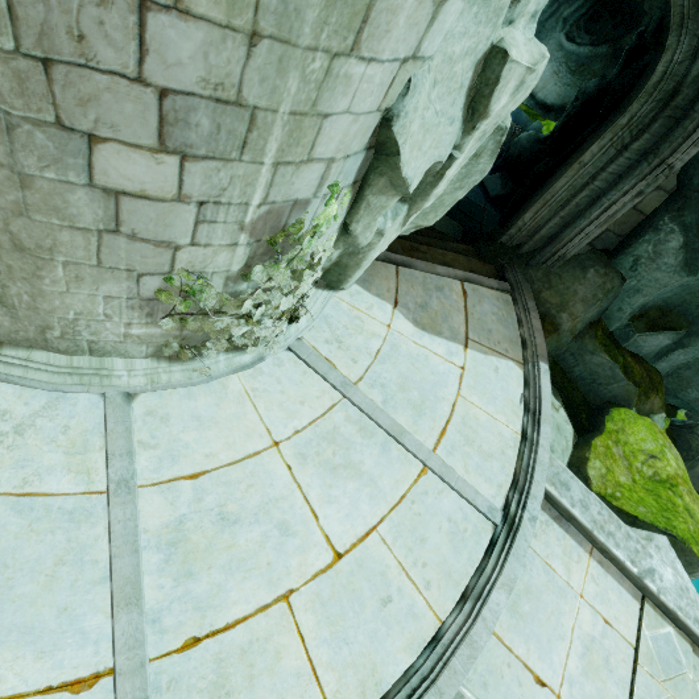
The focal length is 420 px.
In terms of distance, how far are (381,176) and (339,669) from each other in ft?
15.5

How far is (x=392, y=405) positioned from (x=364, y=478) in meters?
1.14

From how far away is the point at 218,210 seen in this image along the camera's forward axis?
10.3 feet

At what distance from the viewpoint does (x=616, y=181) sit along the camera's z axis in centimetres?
700

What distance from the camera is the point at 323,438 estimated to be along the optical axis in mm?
5228

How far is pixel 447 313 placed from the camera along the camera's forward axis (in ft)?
24.1

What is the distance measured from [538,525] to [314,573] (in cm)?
350

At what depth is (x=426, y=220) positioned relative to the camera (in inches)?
239

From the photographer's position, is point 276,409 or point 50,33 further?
point 276,409

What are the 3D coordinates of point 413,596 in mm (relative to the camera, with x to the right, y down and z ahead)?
(732, 2783, 4714)

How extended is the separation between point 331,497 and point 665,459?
7286mm

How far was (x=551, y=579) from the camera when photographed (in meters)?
5.64

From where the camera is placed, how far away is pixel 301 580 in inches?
171

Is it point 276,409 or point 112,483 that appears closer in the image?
point 112,483

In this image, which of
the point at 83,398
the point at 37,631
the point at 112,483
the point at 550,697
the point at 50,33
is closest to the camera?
the point at 50,33

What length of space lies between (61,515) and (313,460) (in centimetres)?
240

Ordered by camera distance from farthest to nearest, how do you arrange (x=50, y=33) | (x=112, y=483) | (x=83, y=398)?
(x=83, y=398) > (x=112, y=483) > (x=50, y=33)

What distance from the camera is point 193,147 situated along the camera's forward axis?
2.63 m

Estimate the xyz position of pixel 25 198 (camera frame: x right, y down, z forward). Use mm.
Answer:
(-2006, -941, 2759)

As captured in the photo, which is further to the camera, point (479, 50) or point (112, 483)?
point (112, 483)

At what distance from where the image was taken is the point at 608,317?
851cm

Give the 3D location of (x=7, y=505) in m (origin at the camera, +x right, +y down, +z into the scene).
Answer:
(-2.89, 1.33, 3.76)

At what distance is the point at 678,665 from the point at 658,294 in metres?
6.06
